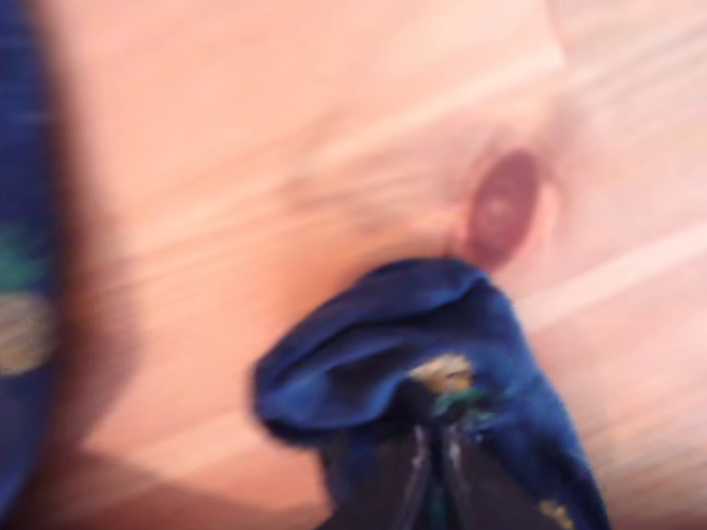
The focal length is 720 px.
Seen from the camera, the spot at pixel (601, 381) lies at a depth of 16 centimetres.
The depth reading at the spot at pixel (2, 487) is 15 centimetres.
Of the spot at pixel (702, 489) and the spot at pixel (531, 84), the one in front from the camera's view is the spot at pixel (531, 84).
